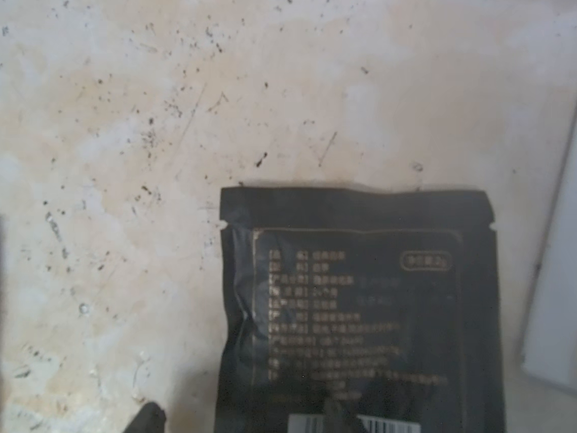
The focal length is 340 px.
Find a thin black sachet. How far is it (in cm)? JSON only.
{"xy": [362, 287], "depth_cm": 9.6}
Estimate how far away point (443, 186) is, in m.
0.101
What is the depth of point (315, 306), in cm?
9.6
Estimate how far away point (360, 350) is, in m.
0.093
